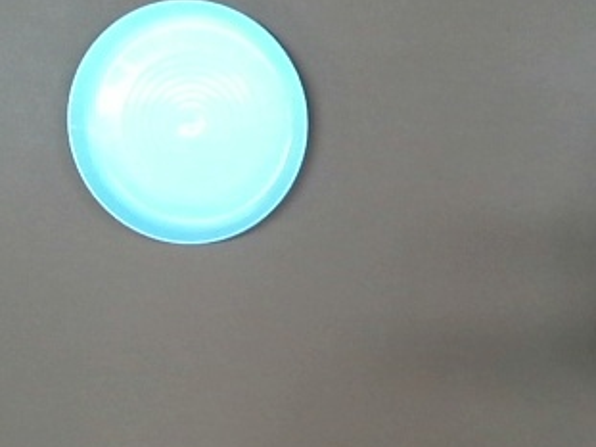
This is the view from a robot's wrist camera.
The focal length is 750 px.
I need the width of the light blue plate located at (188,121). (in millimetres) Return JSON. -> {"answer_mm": 186}
